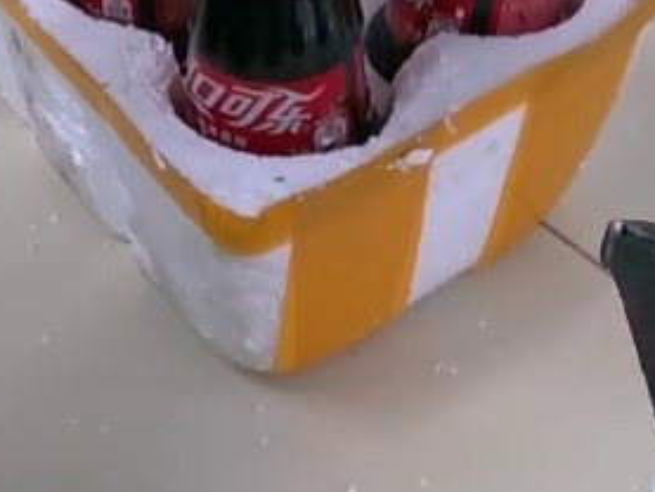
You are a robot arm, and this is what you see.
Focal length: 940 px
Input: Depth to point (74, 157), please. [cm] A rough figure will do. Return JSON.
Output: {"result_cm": 33}
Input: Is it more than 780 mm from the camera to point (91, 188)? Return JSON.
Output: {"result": false}
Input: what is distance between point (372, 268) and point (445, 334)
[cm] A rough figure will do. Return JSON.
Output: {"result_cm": 6}
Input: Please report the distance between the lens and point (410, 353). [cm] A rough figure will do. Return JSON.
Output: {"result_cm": 33}
